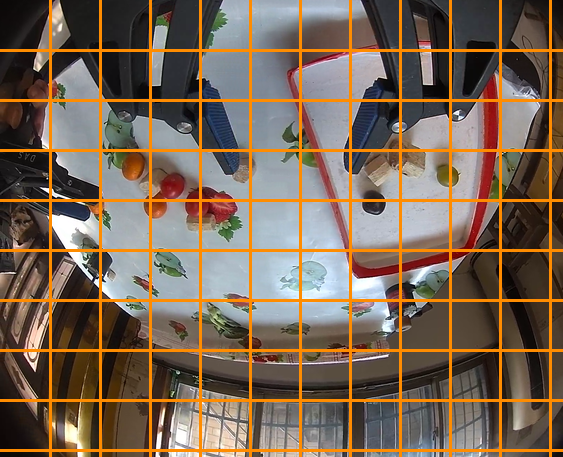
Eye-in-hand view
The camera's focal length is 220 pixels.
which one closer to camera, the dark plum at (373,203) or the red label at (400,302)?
The nearer one is the dark plum.
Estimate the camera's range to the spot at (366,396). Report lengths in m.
Maybe 1.068 metres.
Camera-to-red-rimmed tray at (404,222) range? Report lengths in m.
I'd estimate 0.271 metres.
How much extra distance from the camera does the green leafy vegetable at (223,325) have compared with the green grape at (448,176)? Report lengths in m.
Looks like 0.323 metres.
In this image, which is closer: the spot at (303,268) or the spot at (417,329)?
Closer: the spot at (303,268)
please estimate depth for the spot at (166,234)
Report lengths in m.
The depth is 0.319 metres.
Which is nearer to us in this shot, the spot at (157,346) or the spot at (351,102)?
The spot at (351,102), I think.
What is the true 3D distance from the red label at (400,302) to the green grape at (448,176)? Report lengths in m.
Close to 0.264 metres.
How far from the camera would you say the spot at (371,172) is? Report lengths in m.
That's 0.208 metres.
